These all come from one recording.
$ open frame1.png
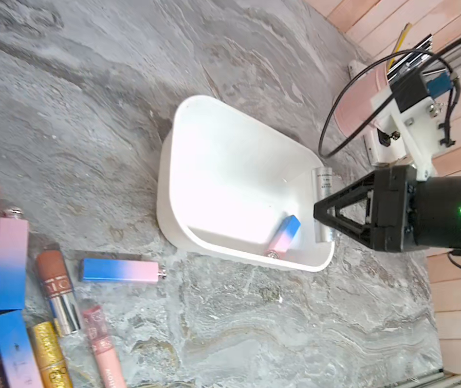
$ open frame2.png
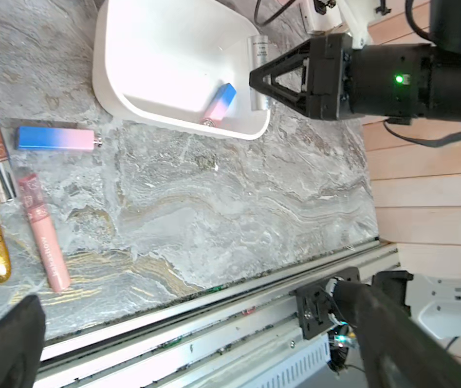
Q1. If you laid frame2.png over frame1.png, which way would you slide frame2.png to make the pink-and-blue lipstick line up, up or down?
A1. Down.

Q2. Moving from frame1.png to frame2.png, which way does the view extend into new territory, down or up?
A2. Down.

